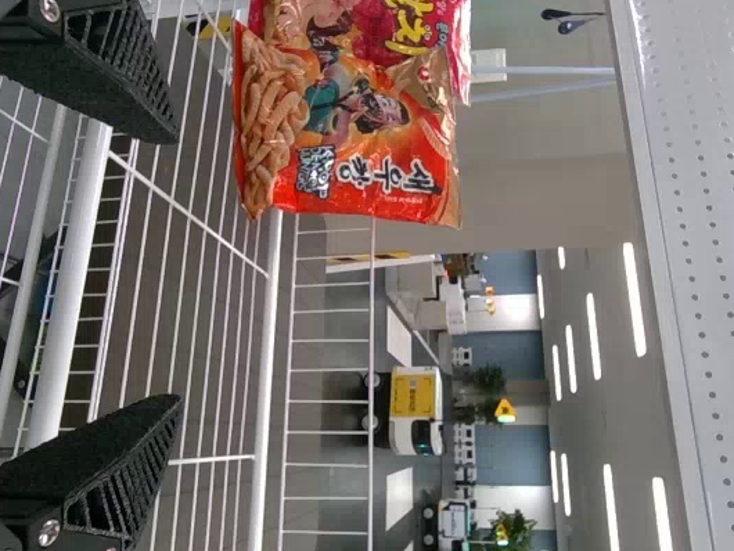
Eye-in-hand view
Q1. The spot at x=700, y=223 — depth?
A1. 45.8 cm.

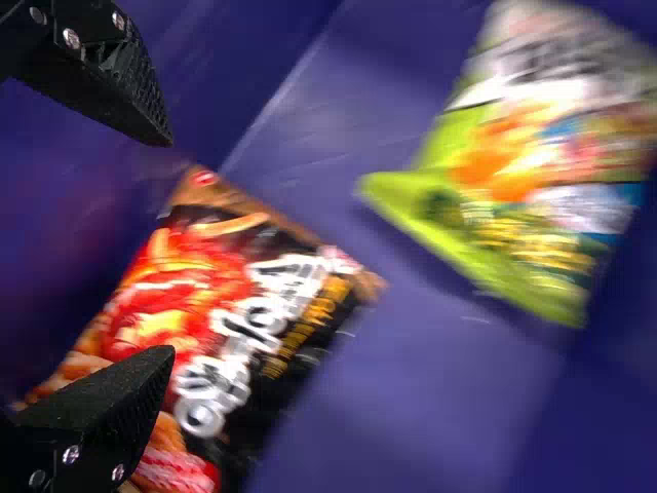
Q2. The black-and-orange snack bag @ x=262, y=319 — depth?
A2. 26.7 cm.

